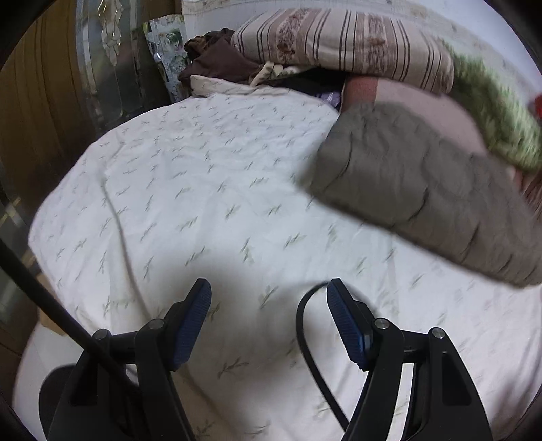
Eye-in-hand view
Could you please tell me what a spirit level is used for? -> A spirit level is used to check whether a surface is perfectly horizontal or vertical.
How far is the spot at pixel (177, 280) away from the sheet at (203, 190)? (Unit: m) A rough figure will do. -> My estimate is 0.13 metres.
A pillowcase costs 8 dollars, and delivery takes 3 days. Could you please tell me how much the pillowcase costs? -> 8 dollars
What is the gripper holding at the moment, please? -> Nothing
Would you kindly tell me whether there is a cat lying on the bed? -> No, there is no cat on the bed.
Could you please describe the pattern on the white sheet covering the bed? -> It has rows of small, dark, leaf-like marks scattered over a white background.
